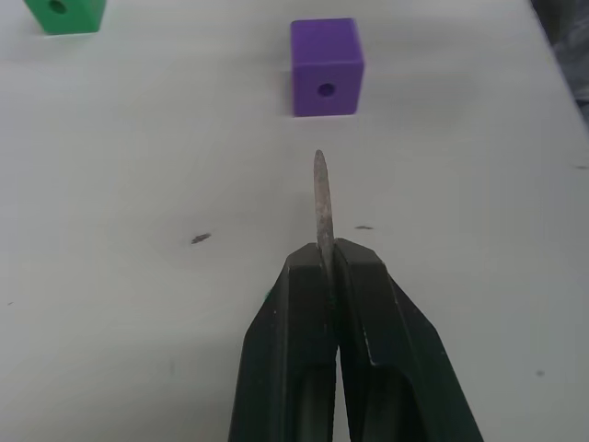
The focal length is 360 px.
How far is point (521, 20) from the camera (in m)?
0.200
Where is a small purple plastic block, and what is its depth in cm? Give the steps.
Location: (326, 51)
Edge pixels: (325, 20), (329, 114)
Apparent size = √((329 − 325)² + (114 − 20)²) = 94 px
Physical size ≈ 4.0 cm
Distance = focal length × physical size ÷ apparent size = 360 × 4.0 ÷ 94 = 15.3 cm
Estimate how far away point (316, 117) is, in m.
0.168
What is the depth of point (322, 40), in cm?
15.2
